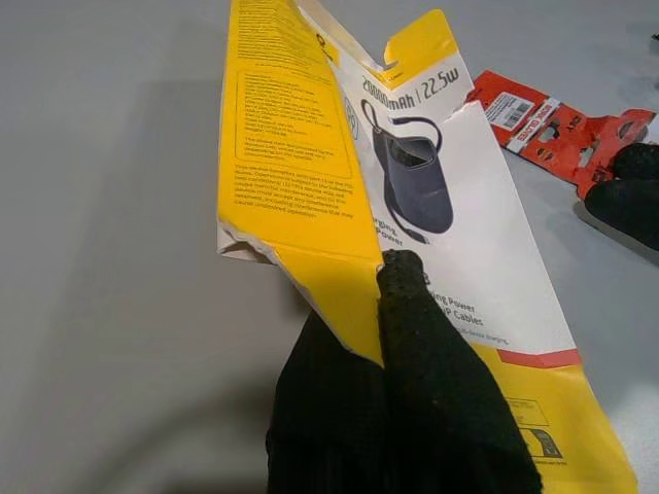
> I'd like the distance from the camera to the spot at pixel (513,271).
15.6 cm
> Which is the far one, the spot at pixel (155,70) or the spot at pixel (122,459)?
the spot at pixel (155,70)
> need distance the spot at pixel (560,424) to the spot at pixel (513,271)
5.7 cm
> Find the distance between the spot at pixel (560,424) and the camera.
11.8 cm
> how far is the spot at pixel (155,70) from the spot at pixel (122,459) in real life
19.5 cm
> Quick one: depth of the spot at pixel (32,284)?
14.5 cm
